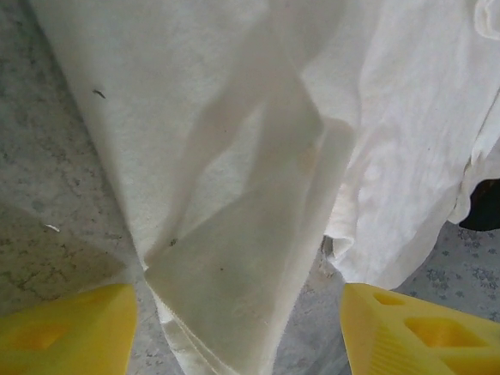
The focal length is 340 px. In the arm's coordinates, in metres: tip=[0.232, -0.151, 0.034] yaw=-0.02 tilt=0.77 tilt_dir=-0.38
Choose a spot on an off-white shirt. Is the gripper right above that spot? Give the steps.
Off-white shirt: pixel (254, 140)
Spot straight below the gripper: (188, 251)
Error right in the image: about 0.025 m
Error up in the image: about 0.032 m
Image right, in the arm's axes = (cos(yaw), sin(yaw)) = (cos(-0.02), sin(-0.02)) = (1.000, -0.020)
Image up, in the arm's axes = (-sin(yaw), cos(yaw)) = (0.020, 1.000)
Move = error right * image right + error up * image up = 0.025 * (1.000, -0.020) + 0.032 * (0.020, 1.000) = (0.026, 0.032) m
Target = tip + move = (0.232, -0.151) + (0.026, 0.032) = (0.258, -0.119) m
Length of the move = sqrt(0.026^2 + 0.032^2) = 0.041 m
Lined up (within 0.02 m)? 0.041 >= 0.02, so no
